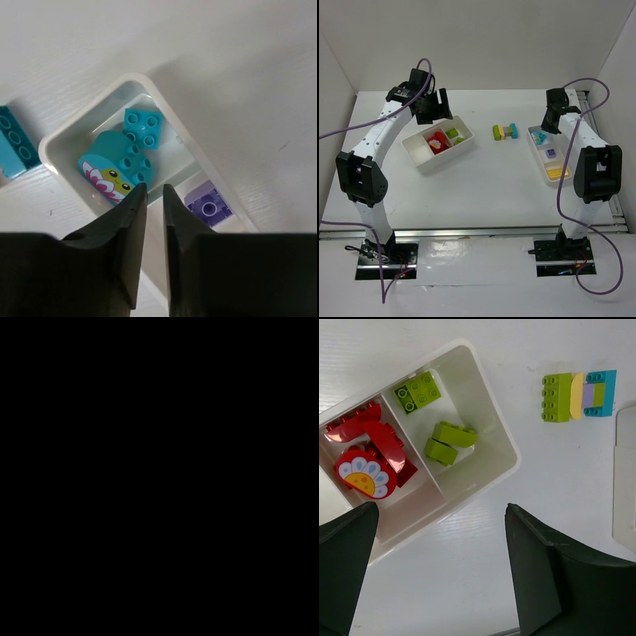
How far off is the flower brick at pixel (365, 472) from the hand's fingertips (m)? 0.137
